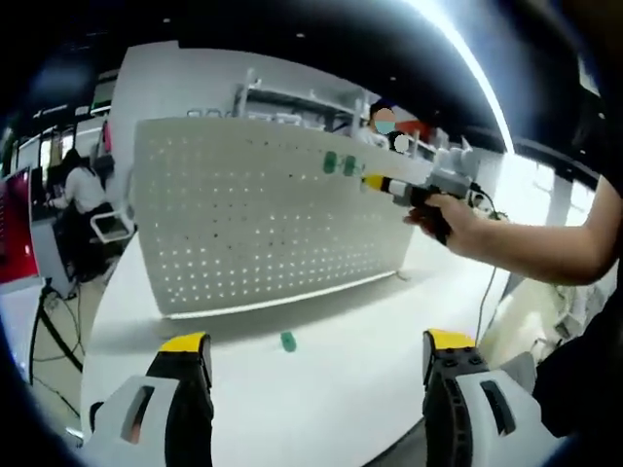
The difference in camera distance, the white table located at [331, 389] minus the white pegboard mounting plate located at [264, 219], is -88 millimetres.
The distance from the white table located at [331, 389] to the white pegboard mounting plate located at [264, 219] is 315 millimetres.
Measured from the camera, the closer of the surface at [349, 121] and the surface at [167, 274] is the surface at [167, 274].
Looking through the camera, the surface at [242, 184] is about 313 millimetres away.
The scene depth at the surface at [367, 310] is 472 millimetres.
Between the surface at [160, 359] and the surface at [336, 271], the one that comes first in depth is the surface at [160, 359].
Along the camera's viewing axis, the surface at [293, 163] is 342 millimetres out.
